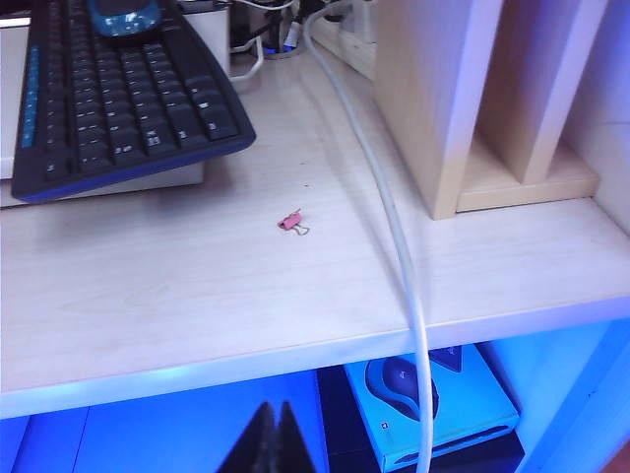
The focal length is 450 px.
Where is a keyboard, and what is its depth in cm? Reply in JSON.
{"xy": [114, 112], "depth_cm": 30.3}
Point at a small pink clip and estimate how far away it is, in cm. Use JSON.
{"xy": [291, 221], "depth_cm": 33.2}
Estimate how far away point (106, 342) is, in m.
0.260
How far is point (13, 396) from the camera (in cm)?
24.1
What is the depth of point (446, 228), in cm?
32.1
